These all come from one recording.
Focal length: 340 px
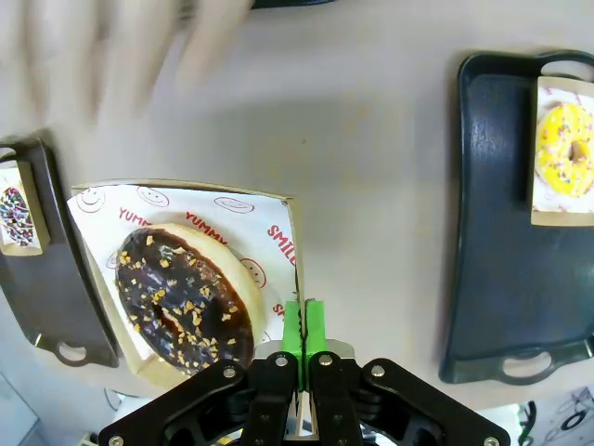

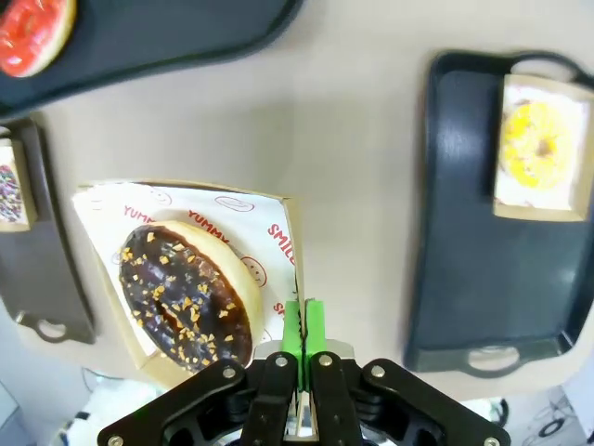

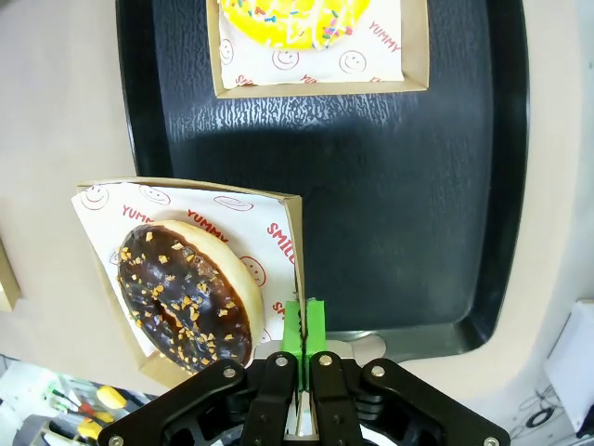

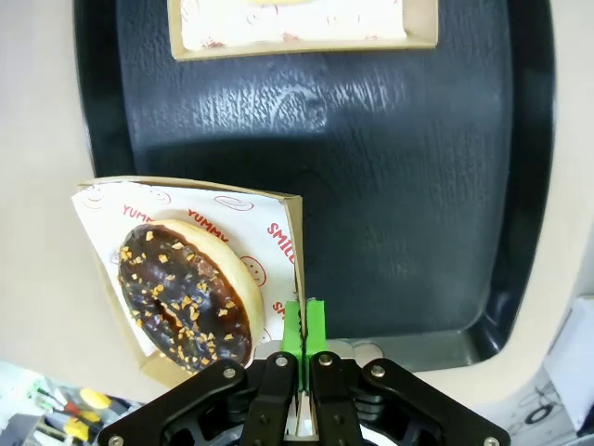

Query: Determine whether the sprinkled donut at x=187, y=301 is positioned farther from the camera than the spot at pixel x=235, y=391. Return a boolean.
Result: True
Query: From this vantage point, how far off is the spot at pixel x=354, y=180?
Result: 20.2 cm.
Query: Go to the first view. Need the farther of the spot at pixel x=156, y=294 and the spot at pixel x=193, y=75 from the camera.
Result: The spot at pixel x=193, y=75.
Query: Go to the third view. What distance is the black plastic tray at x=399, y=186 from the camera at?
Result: 24.1 cm.
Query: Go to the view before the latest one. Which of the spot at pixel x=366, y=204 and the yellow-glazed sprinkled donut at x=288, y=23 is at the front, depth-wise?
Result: The yellow-glazed sprinkled donut at x=288, y=23.
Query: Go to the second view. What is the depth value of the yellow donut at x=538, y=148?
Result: 26.7 cm.
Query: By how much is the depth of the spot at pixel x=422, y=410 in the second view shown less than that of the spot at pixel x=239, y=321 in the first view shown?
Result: 6.3 cm.
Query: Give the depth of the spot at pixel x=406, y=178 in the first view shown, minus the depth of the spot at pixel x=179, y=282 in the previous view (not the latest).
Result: 17.9 cm.
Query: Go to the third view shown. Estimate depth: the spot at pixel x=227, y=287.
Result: 13.5 cm.
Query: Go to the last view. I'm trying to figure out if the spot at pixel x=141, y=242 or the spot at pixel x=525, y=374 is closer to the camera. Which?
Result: The spot at pixel x=141, y=242.
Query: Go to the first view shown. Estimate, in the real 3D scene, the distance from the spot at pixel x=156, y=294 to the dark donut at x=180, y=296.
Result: 1.5 cm.
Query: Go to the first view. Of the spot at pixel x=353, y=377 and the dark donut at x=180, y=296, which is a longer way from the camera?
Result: The dark donut at x=180, y=296.
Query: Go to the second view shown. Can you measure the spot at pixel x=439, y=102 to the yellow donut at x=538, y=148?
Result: 11.3 cm.
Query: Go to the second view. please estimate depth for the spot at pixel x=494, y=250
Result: 35.1 cm.
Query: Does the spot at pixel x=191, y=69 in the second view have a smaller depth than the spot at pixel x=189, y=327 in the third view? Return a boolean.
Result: False
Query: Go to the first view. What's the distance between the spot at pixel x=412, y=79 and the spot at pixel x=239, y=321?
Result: 26.5 cm.
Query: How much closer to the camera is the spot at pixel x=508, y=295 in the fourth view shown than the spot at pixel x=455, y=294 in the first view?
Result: 13.6 cm.
